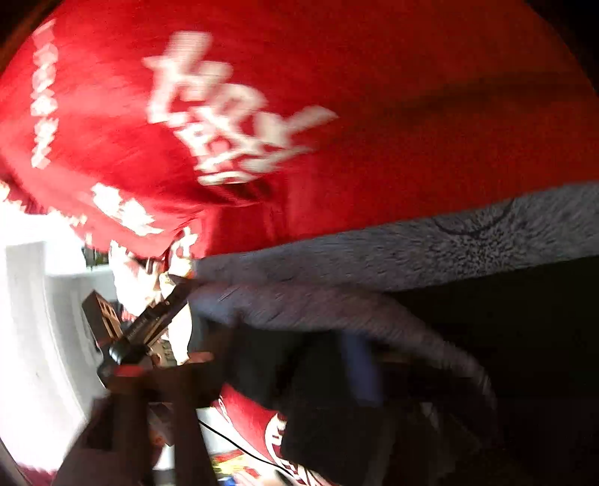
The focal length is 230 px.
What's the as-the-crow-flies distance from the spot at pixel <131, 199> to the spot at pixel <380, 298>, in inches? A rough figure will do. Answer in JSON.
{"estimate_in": 15}
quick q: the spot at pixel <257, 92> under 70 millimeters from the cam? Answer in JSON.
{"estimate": false}
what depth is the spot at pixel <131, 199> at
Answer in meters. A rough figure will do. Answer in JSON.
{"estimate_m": 0.29}
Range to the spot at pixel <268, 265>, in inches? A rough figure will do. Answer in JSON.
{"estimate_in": 9}
